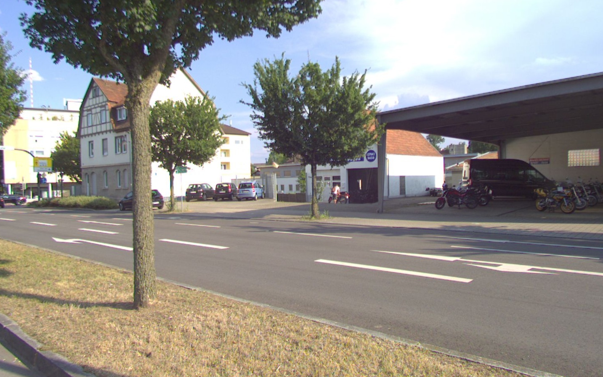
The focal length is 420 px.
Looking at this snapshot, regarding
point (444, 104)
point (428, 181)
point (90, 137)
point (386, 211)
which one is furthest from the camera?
point (90, 137)

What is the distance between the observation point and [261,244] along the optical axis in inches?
441

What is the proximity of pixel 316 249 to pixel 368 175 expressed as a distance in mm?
27830

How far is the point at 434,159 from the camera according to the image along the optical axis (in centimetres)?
3855

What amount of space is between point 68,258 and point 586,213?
18.6 meters

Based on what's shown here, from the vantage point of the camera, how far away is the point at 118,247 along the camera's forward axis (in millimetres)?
11167

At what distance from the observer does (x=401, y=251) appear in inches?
378

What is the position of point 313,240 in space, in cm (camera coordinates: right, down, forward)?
(34, 144, 1208)

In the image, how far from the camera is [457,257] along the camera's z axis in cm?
876

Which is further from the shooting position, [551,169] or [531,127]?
[551,169]

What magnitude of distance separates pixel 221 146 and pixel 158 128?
3.96m

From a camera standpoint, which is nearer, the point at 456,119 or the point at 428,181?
the point at 456,119

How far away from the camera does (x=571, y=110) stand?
22.2 m

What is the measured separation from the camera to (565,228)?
43.9 ft

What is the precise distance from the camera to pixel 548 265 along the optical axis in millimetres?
7566

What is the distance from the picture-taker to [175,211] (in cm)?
2665

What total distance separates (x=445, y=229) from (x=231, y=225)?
8.38 m

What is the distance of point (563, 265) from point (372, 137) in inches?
432

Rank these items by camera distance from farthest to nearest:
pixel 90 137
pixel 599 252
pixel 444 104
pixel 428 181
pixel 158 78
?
pixel 90 137 → pixel 428 181 → pixel 444 104 → pixel 599 252 → pixel 158 78

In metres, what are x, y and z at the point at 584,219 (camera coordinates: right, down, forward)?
(10.37, 1.09, 15.43)

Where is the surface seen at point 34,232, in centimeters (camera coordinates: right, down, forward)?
(-1018, 161, 1597)

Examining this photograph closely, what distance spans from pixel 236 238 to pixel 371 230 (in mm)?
4782

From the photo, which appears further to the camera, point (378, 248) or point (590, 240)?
point (590, 240)
